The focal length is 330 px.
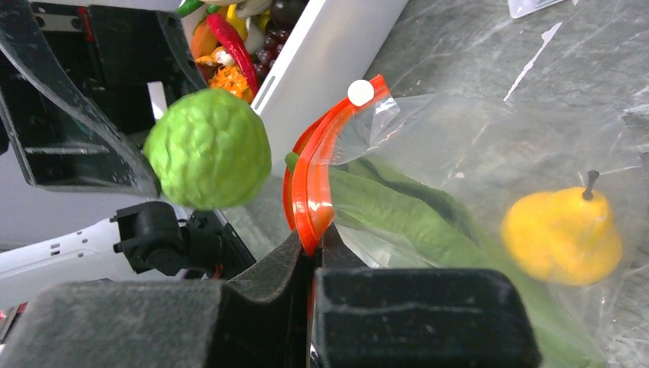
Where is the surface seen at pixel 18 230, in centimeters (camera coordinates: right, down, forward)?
(-57.5, 8.8, 60.6)

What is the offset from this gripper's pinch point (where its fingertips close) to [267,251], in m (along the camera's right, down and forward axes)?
(-0.084, 0.079, 0.326)

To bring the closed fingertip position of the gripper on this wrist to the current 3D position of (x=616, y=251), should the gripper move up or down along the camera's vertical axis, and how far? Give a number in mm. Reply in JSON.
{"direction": "down", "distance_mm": 34}

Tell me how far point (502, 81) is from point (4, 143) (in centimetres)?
43.7

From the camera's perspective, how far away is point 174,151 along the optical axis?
0.552ft

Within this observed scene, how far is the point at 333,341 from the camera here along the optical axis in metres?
0.03

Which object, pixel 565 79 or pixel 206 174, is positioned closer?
pixel 206 174

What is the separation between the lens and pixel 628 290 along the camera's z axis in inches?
9.74

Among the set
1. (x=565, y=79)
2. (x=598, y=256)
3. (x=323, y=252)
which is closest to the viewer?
(x=323, y=252)

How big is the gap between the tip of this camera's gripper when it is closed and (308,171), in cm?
4.1

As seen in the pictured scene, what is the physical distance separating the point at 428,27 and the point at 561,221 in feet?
0.90

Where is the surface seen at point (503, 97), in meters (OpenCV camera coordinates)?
(0.177, -0.087, 0.337)

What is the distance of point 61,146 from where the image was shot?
0.19m

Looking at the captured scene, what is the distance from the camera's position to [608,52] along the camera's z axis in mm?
294

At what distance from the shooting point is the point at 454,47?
15.06 inches

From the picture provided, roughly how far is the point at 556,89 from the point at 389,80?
18.4 centimetres

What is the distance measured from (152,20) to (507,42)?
1.102 ft

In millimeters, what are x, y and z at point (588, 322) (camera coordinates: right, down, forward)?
(201, 109, 256)

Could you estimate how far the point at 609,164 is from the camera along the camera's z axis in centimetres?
27.3

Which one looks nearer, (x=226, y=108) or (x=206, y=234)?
(x=226, y=108)

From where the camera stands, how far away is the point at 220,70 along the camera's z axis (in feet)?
1.59

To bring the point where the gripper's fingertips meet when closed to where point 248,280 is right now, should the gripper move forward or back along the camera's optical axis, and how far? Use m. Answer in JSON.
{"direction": "back", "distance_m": 0.071}

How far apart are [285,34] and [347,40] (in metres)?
0.09

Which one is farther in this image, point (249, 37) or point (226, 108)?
point (249, 37)

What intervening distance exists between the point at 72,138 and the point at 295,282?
18.1 centimetres

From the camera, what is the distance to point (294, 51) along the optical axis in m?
0.32

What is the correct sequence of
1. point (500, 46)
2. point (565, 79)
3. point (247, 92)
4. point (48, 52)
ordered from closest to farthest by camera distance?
point (48, 52), point (565, 79), point (500, 46), point (247, 92)
